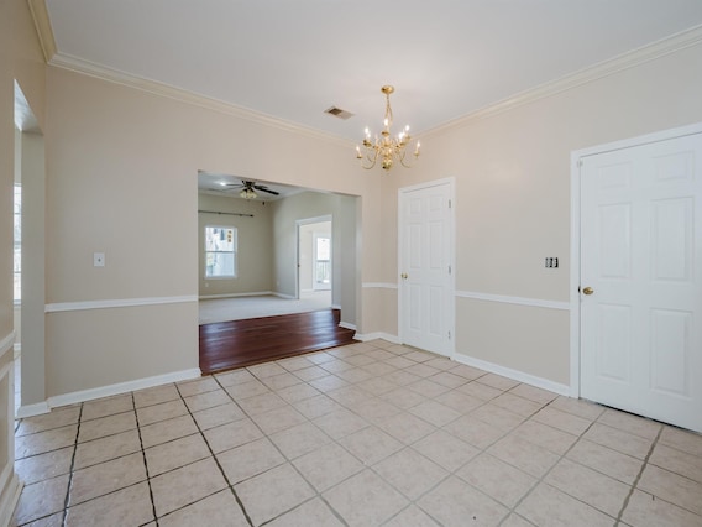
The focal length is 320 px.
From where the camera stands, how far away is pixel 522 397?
9.53 ft

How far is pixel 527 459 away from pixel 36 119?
4.16m

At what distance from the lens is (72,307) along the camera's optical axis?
2.84 meters

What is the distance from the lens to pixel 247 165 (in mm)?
3735

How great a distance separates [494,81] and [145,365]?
430cm

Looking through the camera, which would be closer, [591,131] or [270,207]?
[591,131]

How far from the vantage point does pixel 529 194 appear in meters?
3.20

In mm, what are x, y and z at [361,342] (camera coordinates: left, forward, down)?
(-163, 4774, 1168)

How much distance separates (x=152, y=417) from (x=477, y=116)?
14.1ft

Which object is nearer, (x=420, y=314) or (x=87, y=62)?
(x=87, y=62)

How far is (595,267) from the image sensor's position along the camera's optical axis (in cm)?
279

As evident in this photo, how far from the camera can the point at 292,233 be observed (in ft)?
30.5

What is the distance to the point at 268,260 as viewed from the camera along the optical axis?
10.3 metres

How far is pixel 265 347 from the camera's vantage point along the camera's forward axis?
4561mm

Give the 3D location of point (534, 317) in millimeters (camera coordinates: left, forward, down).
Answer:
(-1857, 3184, 543)

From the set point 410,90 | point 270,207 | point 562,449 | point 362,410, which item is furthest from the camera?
point 270,207

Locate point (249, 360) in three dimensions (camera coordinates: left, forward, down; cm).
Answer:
(124, 398, 119)

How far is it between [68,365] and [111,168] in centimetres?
176

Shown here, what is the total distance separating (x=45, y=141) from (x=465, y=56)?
3499 millimetres

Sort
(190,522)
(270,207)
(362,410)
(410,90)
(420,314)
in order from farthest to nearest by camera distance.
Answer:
(270,207) > (420,314) > (410,90) > (362,410) > (190,522)

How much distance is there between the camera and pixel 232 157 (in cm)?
364

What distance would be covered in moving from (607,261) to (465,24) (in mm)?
2251
